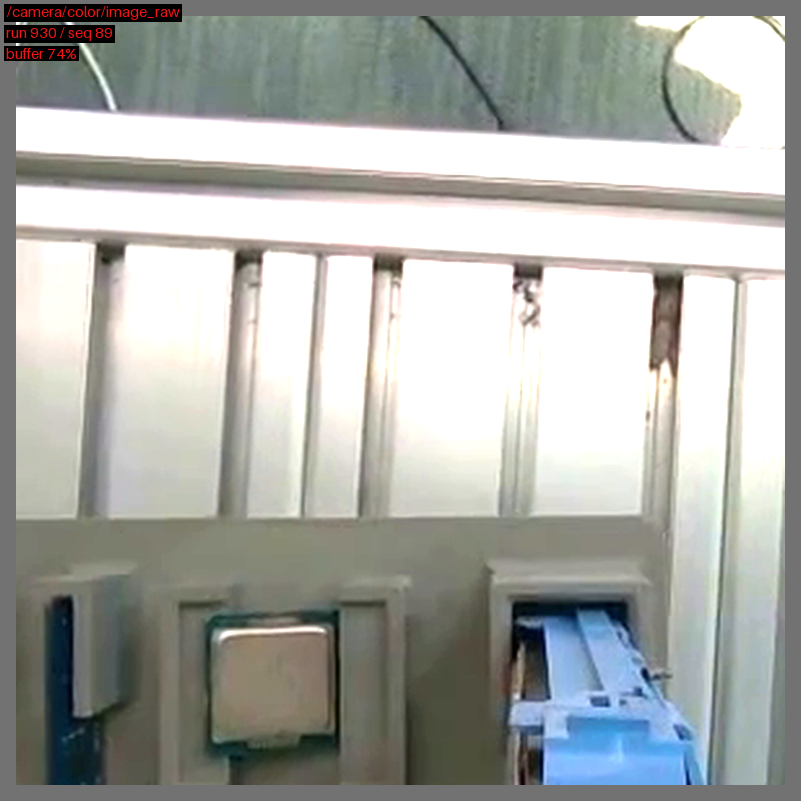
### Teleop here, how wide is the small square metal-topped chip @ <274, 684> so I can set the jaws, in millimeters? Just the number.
32

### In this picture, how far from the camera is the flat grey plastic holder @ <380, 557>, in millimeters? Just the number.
282

